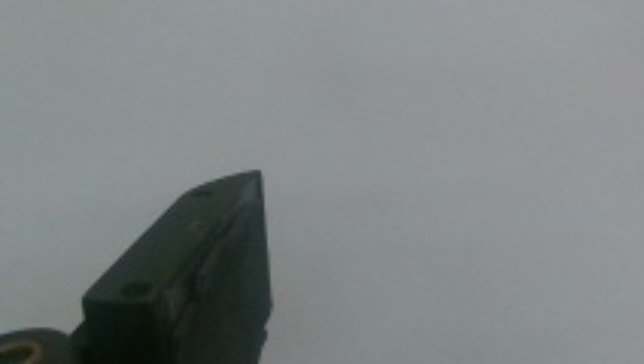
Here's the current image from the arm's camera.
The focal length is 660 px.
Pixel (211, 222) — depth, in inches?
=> 3 inches
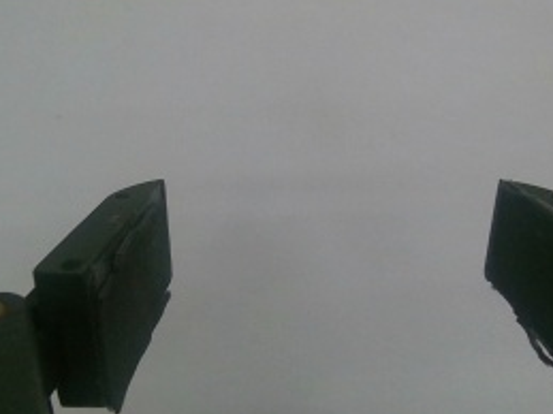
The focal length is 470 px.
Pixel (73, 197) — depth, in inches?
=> 7 inches
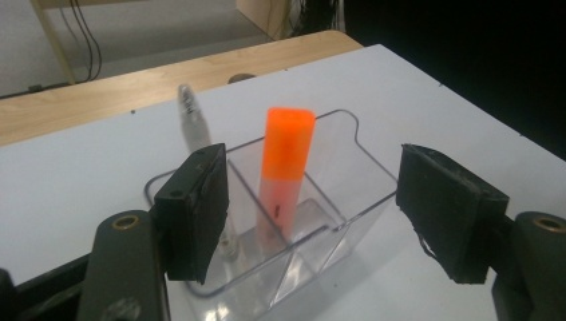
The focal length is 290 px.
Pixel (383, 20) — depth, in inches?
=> 45 inches
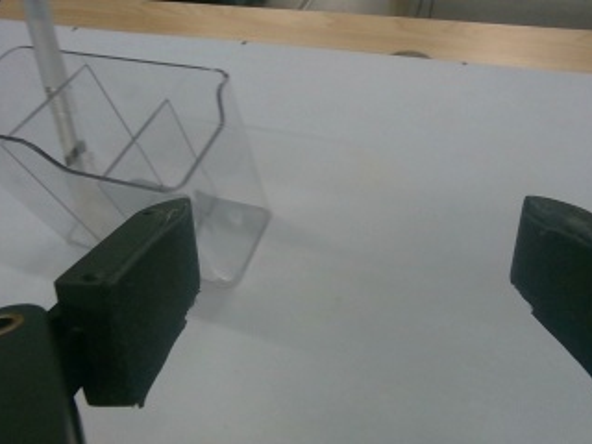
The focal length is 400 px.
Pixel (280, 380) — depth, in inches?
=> 8 inches
